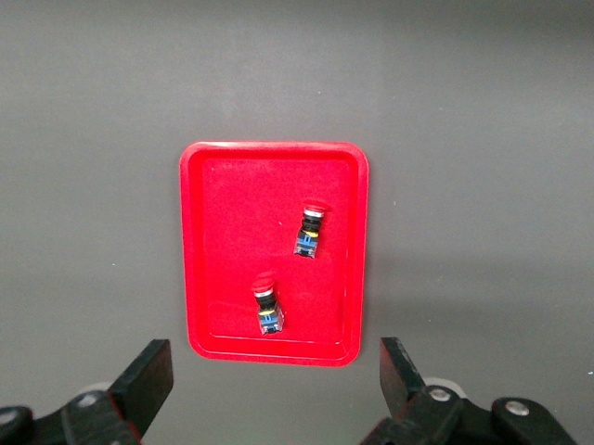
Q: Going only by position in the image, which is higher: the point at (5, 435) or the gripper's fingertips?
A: the gripper's fingertips
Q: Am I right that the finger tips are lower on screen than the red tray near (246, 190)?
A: yes
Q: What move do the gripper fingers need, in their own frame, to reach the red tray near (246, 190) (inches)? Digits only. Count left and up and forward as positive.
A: [+2.8, +3.3, +15.0]
